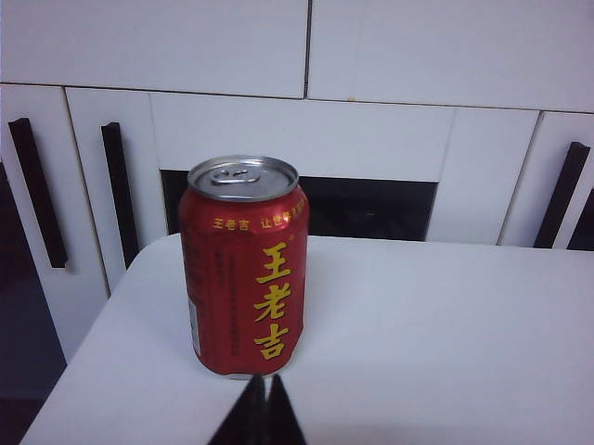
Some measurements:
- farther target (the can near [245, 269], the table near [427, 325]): table
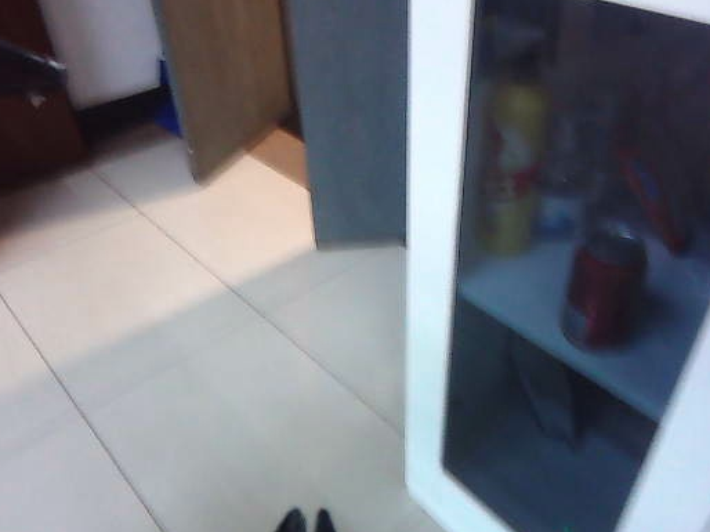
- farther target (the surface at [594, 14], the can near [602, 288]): can near [602, 288]
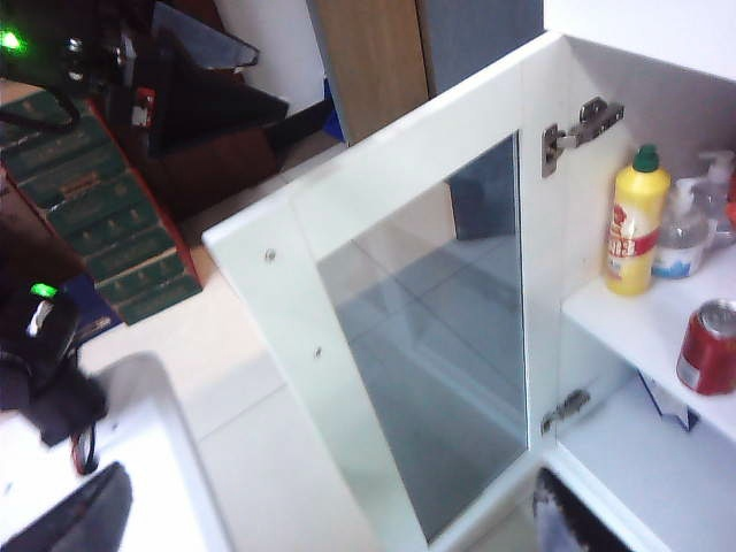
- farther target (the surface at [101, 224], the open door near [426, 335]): surface at [101, 224]
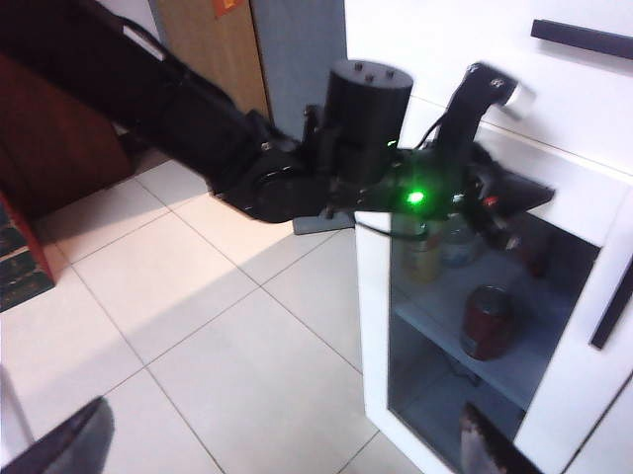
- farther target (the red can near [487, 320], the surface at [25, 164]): surface at [25, 164]
